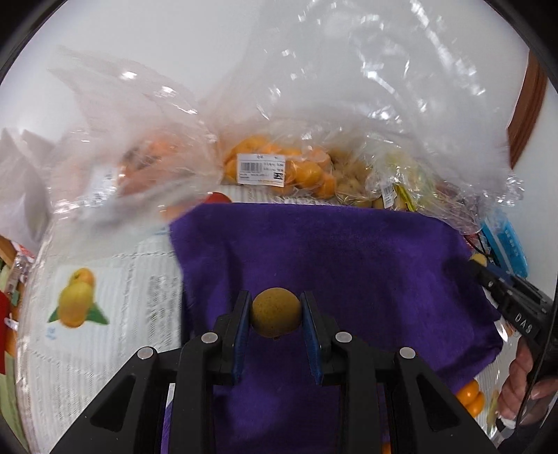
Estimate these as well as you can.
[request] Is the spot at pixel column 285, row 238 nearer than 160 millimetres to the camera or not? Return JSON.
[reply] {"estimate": false}
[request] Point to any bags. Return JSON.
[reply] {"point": [314, 147]}
